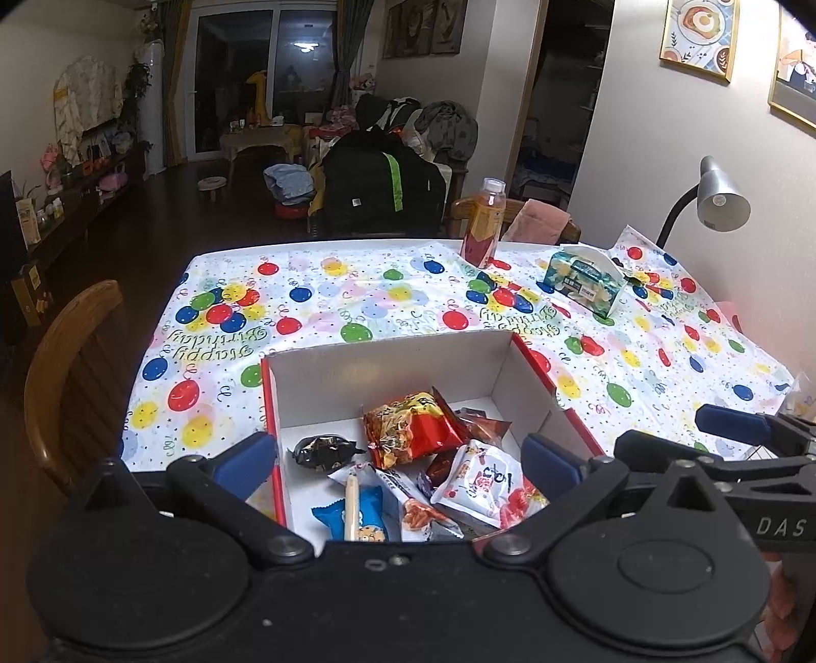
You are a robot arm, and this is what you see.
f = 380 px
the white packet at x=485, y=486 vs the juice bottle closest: The white packet
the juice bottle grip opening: 0.062 m
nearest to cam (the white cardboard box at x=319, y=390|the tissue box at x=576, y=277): The white cardboard box
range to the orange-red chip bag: 0.367 m
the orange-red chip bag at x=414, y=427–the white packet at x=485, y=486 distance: 0.093 m
